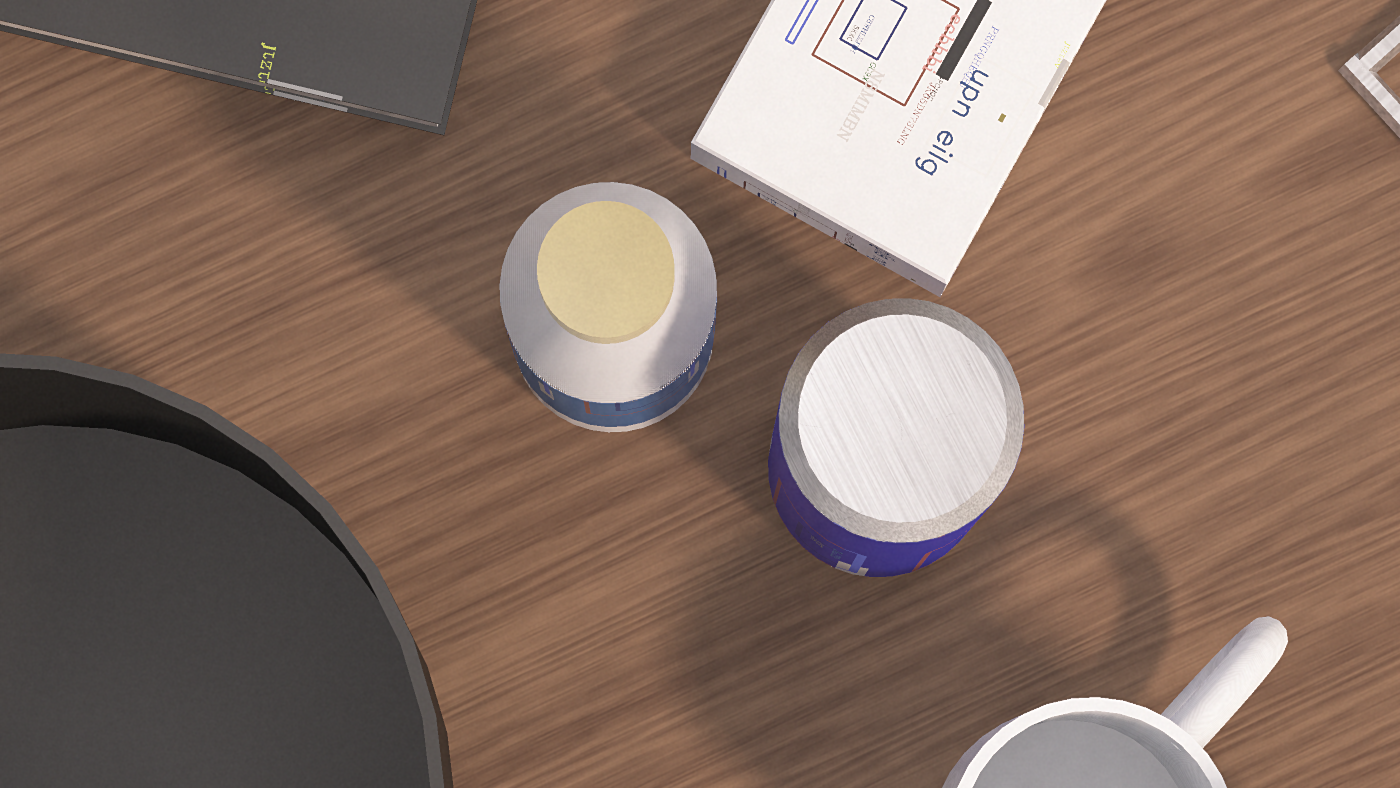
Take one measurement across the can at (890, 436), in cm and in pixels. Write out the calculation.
Real span ≈ 5.2 cm
Edges: (795, 360), (984, 511)
Span in the image = sqrt((984 - 795)^2 + (511 - 360)^2) = 242 px
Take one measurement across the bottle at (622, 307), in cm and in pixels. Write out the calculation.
Real span ≈ 4.8 cm
Edges: (501, 307), (716, 307)
Span in the image = 716 - 501 = 215 px
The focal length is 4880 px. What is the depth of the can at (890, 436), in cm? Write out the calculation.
Depth = focal length * real span / span in the image = 4880 * 5.2 / 242 = 104.9 cm
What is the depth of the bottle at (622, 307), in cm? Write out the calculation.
Depth = focal length * real span / span in the image = 4880 * 4.8 / 215 = 108.9 cm
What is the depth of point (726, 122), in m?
1.162
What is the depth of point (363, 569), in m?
1.065
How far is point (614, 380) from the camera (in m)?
1.091
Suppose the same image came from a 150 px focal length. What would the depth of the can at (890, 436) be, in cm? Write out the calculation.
Depth = focal length * real span / span in the image = 150 * 5.2 / 242 = 3.2 cm
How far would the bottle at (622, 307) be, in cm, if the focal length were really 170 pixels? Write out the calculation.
Depth = focal length * real span / span in the image = 170 * 4.8 / 215 = 3.8 cm
